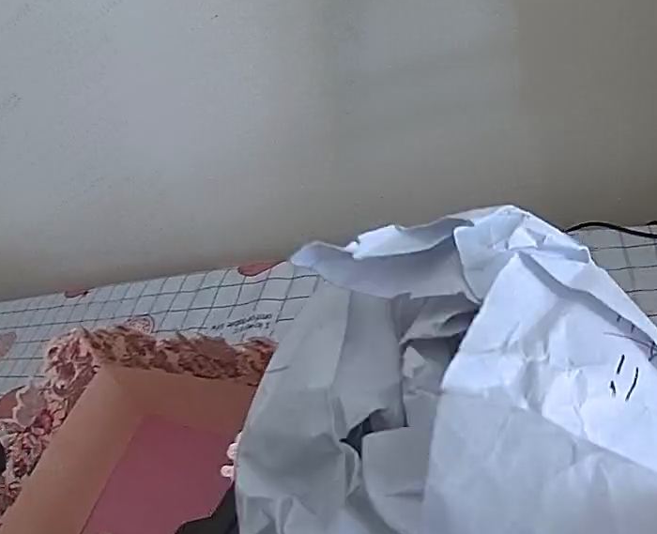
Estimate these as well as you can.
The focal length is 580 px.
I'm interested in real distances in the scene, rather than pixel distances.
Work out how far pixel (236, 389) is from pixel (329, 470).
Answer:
32.1 centimetres
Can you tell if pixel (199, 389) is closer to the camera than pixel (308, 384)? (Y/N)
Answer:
N
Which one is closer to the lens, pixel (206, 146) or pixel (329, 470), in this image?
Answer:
Pixel (329, 470)
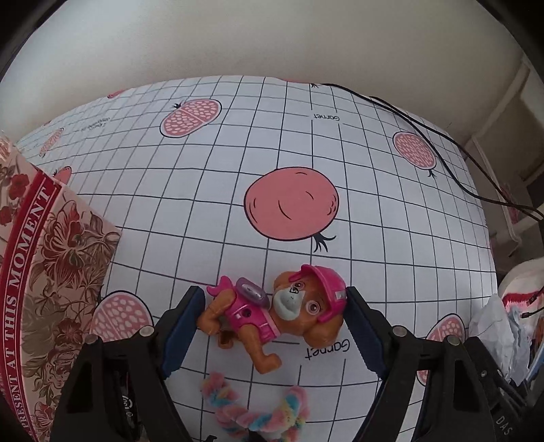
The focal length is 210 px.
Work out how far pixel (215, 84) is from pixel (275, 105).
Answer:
9.4 centimetres
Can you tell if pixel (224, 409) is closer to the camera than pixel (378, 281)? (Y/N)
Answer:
Y
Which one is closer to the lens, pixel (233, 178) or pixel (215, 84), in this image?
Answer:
Pixel (233, 178)
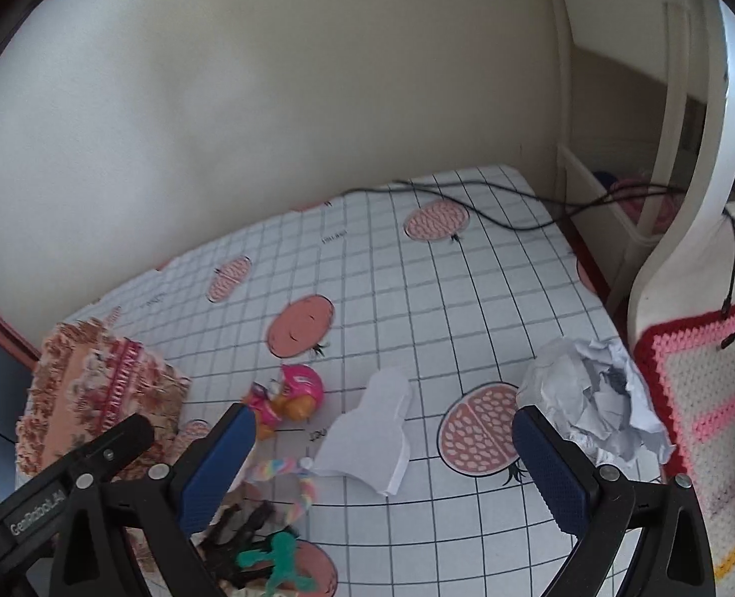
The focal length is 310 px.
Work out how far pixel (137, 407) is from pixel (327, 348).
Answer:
18.9 centimetres
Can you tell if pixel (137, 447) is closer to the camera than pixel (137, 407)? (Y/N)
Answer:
Y
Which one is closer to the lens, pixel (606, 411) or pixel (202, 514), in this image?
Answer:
Pixel (202, 514)
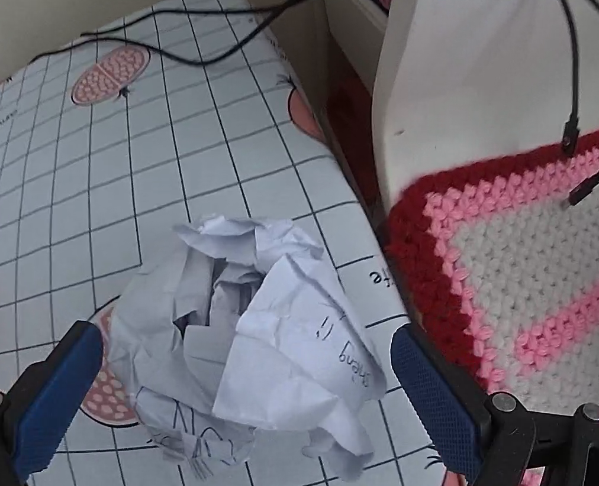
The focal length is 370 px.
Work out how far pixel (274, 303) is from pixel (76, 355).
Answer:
5.7 centimetres
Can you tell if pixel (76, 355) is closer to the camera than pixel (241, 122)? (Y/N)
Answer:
Y
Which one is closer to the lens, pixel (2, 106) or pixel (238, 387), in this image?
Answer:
Pixel (238, 387)
